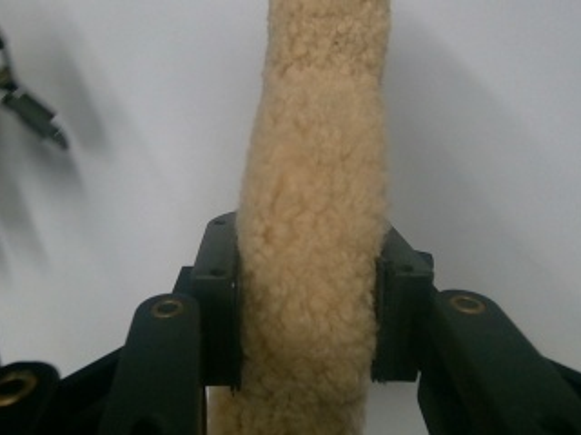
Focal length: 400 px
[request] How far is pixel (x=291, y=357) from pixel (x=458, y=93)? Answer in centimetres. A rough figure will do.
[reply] 20 cm.
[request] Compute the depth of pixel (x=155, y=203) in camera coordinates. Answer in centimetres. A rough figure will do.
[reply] 23 cm.
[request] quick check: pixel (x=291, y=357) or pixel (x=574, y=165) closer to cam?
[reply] Pixel (x=291, y=357).
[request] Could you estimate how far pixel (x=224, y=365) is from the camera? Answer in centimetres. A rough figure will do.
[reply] 8 cm.
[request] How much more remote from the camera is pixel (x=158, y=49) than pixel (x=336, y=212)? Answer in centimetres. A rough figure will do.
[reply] 17 cm.
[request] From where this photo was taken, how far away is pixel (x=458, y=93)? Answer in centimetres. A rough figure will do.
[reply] 22 cm.
